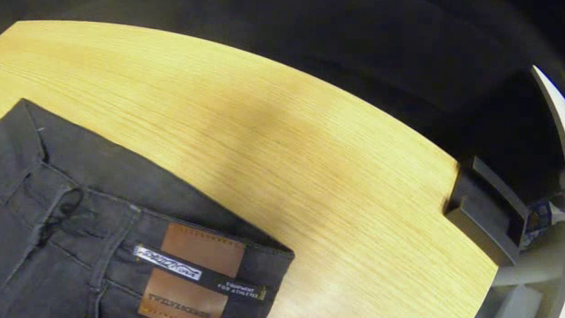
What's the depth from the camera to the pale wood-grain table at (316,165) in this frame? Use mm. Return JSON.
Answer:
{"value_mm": 212}
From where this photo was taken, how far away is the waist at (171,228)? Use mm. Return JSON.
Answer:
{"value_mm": 147}
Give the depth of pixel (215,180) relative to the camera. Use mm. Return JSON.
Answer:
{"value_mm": 198}
